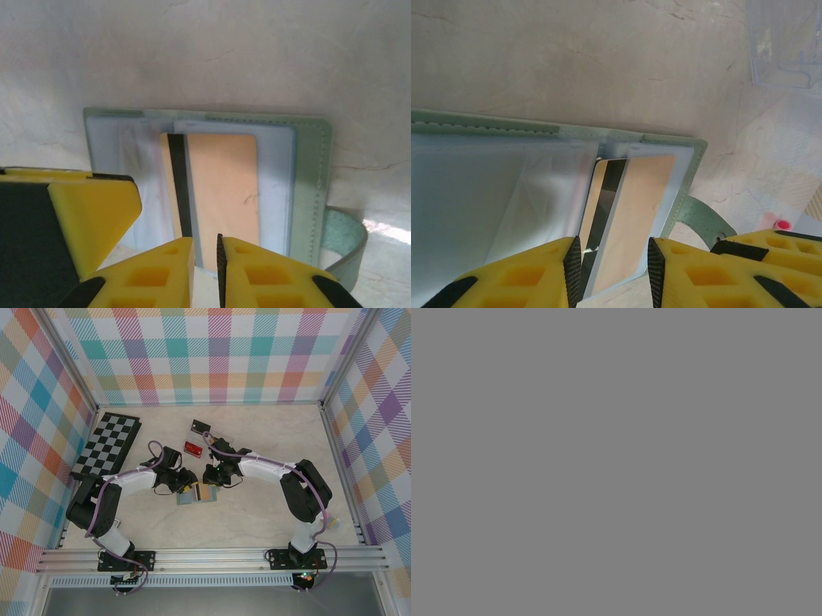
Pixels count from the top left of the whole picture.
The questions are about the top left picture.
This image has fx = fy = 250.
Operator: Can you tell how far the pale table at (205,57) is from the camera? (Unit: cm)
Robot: 12.1cm
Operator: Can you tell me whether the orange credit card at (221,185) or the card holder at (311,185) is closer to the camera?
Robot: The card holder
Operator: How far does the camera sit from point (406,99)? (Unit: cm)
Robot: 8.8cm
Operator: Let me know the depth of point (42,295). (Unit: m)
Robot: 0.081m
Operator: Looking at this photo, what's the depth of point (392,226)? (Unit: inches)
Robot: 4.0in
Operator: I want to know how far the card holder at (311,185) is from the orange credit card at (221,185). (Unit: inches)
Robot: 1.7in
